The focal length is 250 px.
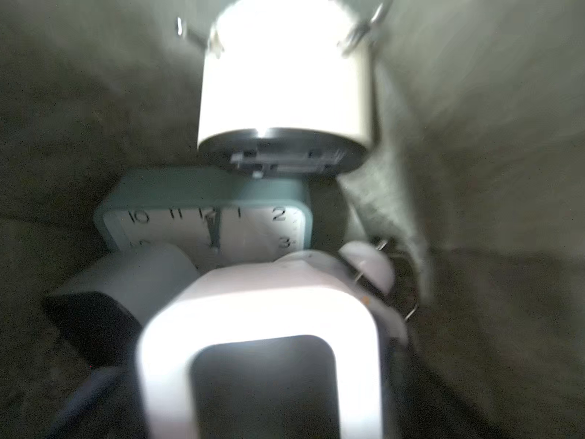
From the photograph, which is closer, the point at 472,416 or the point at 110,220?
the point at 472,416

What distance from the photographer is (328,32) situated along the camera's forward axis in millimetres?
95

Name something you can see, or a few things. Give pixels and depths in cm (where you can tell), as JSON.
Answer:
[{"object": "white dial", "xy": [204, 224], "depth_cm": 16.5}, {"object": "dark screen", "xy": [261, 304]}, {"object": "bell clock", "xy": [368, 266]}]

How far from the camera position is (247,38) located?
0.311 ft

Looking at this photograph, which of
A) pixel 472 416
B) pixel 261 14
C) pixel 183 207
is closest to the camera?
pixel 472 416

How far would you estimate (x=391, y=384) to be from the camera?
0.091 meters

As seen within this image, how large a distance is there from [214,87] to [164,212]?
89 millimetres

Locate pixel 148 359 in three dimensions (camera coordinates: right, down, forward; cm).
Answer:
(-3.8, 3.5, 6.3)

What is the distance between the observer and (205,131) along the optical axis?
0.108 m

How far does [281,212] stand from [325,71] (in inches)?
3.30

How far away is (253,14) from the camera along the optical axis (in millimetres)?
93

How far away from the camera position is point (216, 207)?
157 millimetres

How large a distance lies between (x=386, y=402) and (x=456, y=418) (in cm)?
3.3

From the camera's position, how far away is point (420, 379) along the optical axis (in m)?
0.077

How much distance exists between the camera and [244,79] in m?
0.098

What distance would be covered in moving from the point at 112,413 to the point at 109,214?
5.09 inches

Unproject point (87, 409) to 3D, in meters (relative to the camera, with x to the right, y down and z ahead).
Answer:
(-0.053, 0.045, 0.060)

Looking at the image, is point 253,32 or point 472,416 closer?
point 472,416
